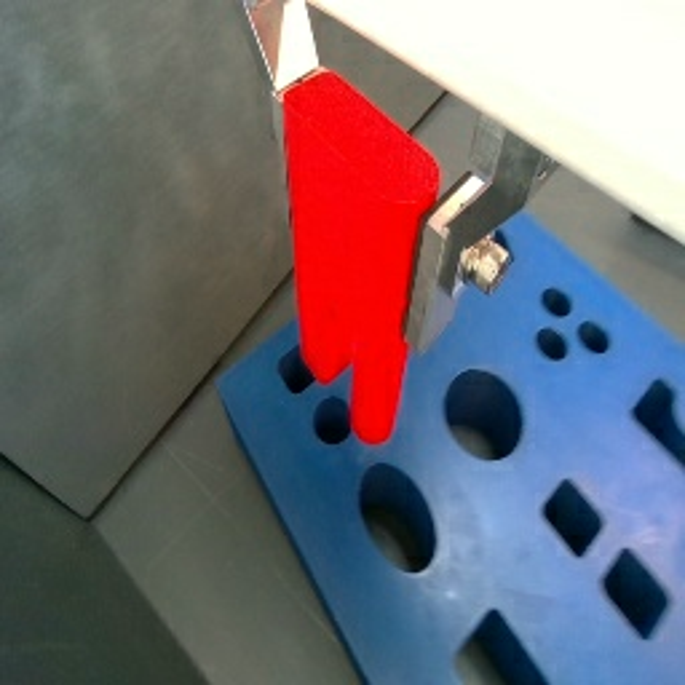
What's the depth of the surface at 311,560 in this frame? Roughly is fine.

198 mm

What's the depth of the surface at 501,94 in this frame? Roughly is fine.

72 mm

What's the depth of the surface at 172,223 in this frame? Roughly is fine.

289 mm

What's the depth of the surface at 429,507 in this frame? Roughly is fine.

208 mm

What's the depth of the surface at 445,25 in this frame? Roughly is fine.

75 mm

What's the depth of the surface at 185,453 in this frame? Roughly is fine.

280 mm

